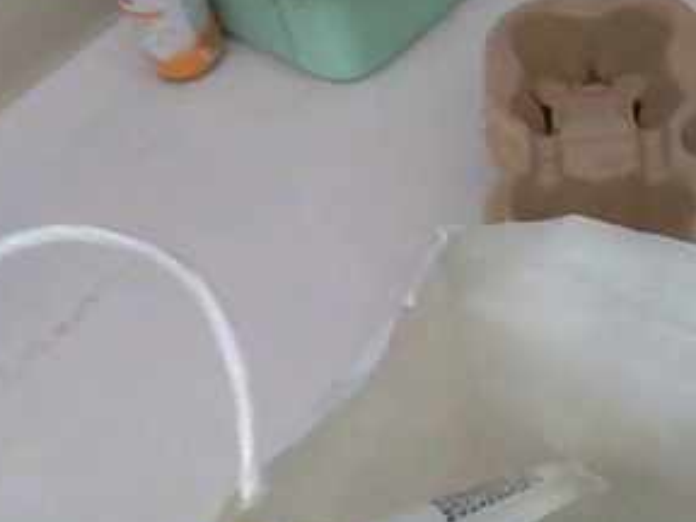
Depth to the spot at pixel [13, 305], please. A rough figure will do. roughly 565 mm
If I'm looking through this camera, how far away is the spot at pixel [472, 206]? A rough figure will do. roughly 538 mm
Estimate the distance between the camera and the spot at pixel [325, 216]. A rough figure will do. roughly 555 mm
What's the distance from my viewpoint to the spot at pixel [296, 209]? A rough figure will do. roughly 564 mm
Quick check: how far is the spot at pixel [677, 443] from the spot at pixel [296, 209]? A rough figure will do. roughly 358 mm
